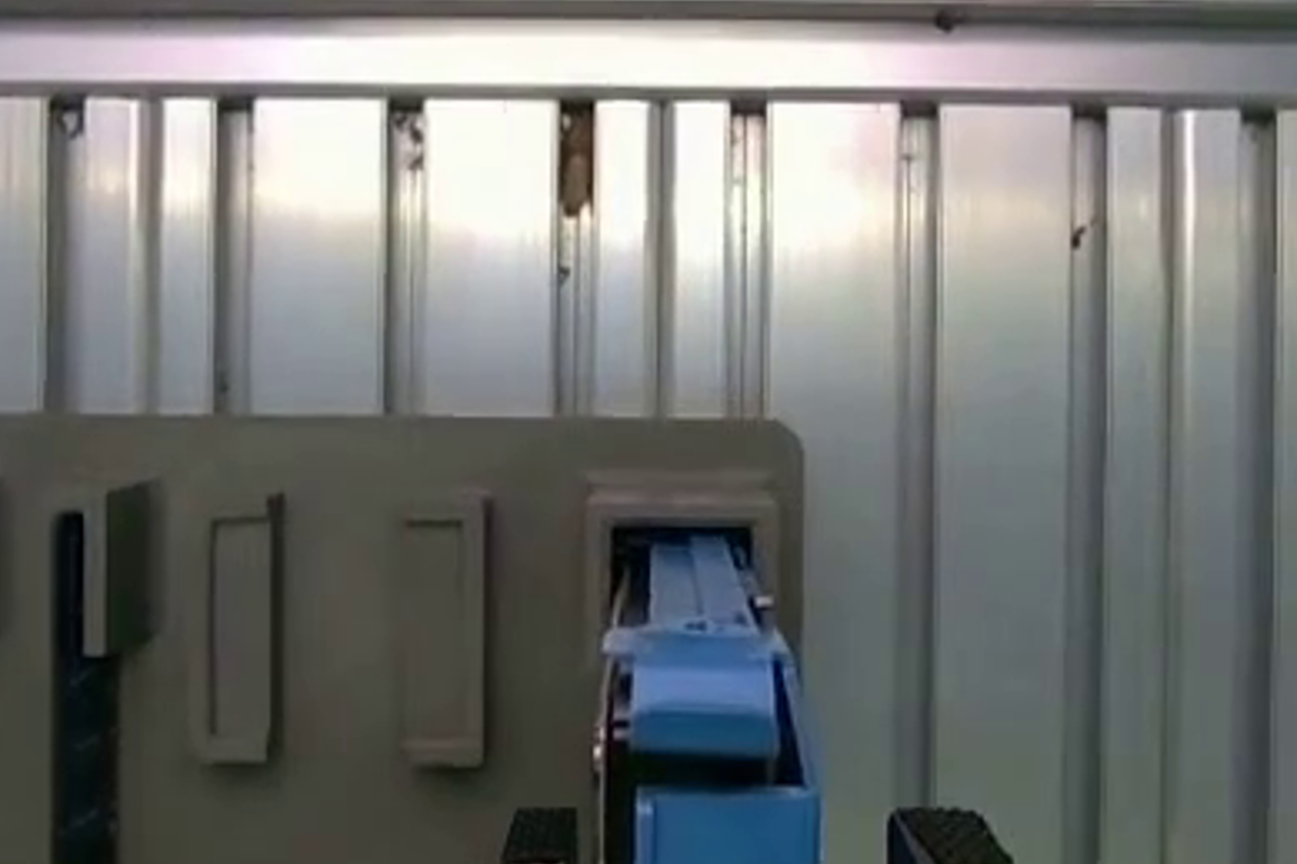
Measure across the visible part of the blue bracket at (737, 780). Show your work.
Physical size: about 2.1 cm
Edge pixels: (639, 788), (815, 774)
Size in pixels = sqrt((815 - 639)^2 + (788 - 774)^2) = 177 px
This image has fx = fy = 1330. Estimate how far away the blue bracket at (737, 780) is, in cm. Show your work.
Distance from the camera = focal length * physical size / size in pixels = 1330 * 2.1 / 177 = 15.8 cm
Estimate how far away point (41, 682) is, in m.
0.299
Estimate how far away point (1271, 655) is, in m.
0.310
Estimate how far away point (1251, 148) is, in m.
0.311
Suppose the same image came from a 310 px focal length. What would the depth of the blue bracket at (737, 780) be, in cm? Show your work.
Distance from the camera = focal length * physical size / size in pixels = 310 * 2.1 / 177 = 3.7 cm
